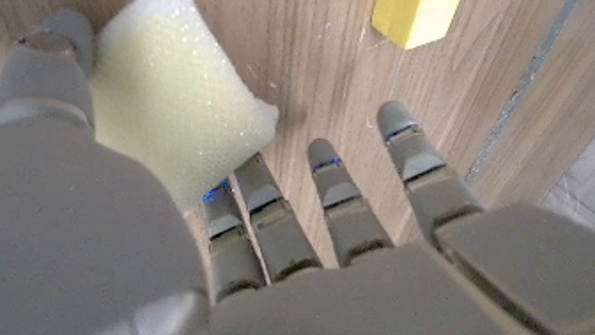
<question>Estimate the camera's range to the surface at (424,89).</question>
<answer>28.1 cm</answer>
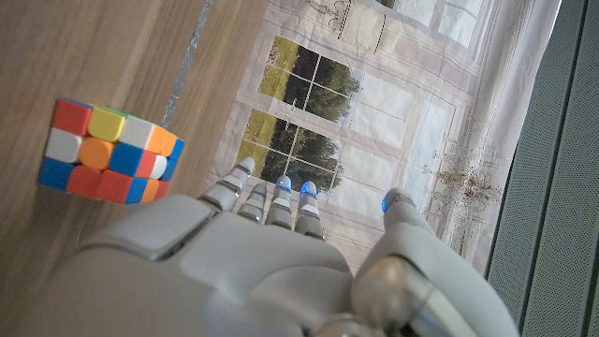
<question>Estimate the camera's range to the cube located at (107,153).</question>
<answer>13.9 cm</answer>
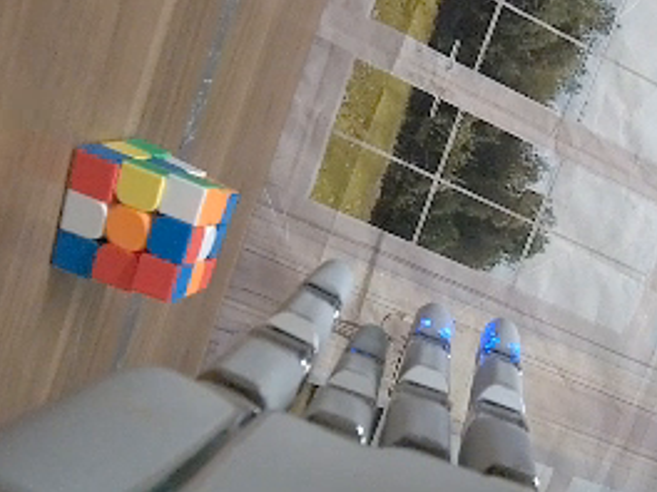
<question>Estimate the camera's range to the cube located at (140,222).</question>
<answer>29.2 cm</answer>
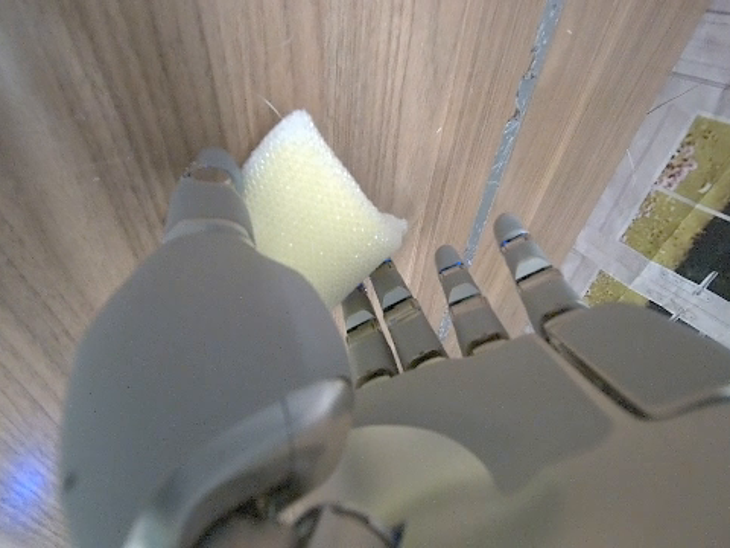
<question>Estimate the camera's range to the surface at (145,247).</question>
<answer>14.3 cm</answer>
